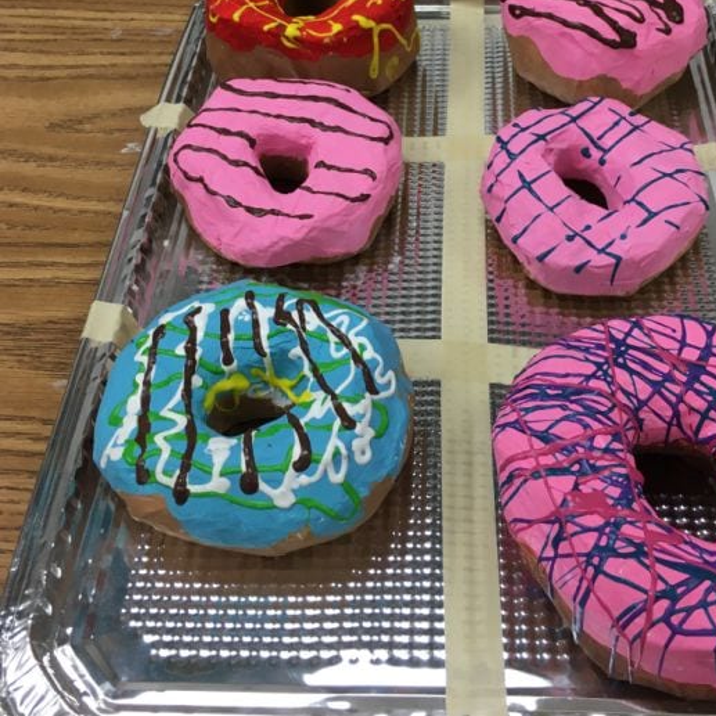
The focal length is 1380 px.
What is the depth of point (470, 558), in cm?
57.7
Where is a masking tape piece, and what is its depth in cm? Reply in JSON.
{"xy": [464, 360], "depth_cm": 63.6}
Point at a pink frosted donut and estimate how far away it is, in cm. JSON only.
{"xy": [651, 560], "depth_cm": 52.7}
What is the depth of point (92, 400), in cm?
60.3
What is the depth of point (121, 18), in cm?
81.0
